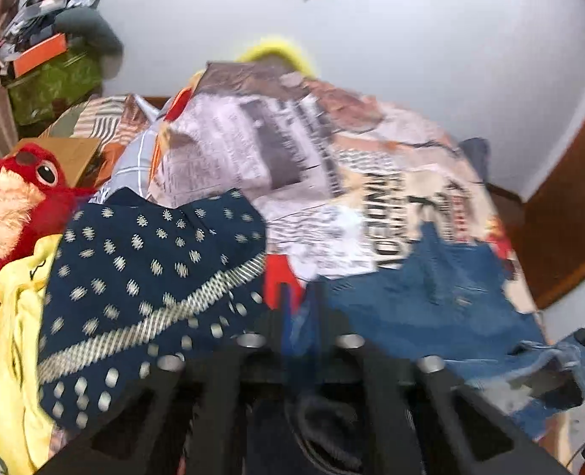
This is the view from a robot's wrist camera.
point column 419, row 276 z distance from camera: 11 inches
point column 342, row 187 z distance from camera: 17 inches
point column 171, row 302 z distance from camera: 7 inches
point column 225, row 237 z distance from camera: 9 inches
